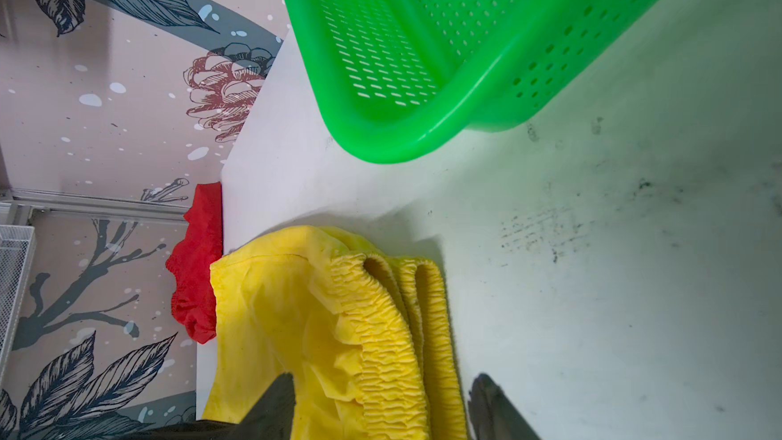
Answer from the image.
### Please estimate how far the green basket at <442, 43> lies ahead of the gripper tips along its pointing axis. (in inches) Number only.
7.3

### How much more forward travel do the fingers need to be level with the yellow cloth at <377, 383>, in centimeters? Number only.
6.7

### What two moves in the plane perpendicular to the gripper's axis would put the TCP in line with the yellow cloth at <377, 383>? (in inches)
left by 0.1; down by 3.6

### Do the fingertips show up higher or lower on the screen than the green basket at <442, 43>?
lower

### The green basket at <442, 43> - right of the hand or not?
yes

